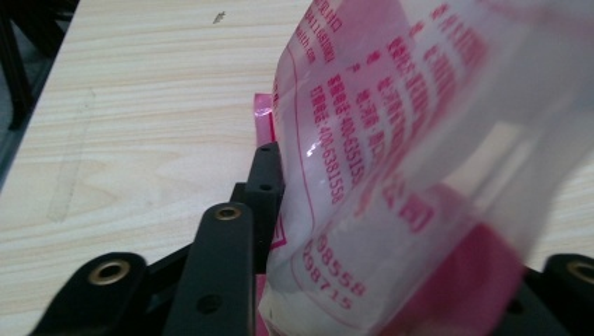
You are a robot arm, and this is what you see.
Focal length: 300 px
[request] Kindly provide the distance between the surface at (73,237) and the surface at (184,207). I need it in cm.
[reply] 5.0 cm
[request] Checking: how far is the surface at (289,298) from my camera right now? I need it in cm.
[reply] 7.2 cm
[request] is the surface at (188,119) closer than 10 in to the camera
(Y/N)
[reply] Y
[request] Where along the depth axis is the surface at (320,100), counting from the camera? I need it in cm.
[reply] 8.6 cm
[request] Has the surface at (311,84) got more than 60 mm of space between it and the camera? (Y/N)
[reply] Y
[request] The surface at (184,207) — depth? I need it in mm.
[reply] 144 mm
